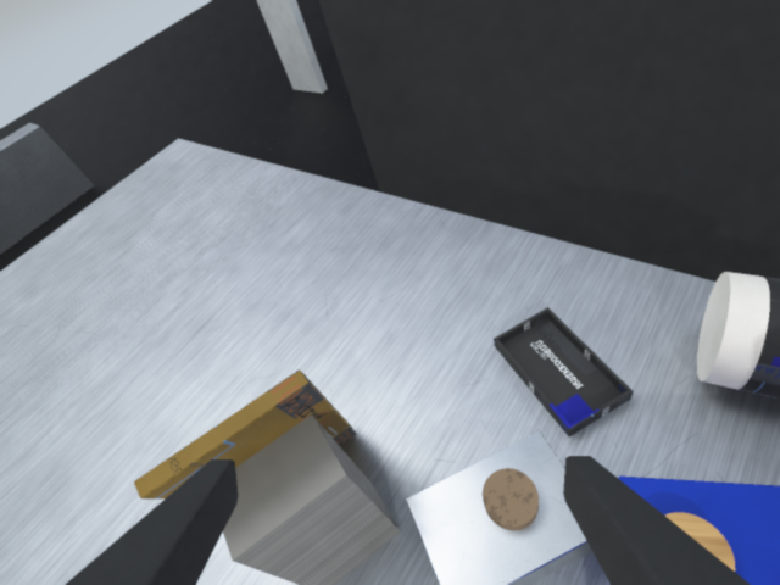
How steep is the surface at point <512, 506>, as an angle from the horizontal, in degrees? 0
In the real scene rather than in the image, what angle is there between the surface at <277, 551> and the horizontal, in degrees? 90
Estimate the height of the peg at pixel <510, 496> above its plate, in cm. 0.8
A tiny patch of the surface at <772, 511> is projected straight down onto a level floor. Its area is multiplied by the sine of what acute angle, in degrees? 90
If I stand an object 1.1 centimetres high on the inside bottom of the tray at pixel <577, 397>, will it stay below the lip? no
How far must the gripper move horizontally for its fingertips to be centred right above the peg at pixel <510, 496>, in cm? 3.5
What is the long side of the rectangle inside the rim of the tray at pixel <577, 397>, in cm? 6.6
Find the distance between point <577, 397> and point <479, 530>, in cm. 10.0
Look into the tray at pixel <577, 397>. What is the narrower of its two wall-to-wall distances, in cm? 3.7
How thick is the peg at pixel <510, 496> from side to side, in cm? 2.4
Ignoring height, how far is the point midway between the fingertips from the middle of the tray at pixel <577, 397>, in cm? 12.3
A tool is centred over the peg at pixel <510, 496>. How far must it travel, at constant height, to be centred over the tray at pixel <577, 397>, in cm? 8.9
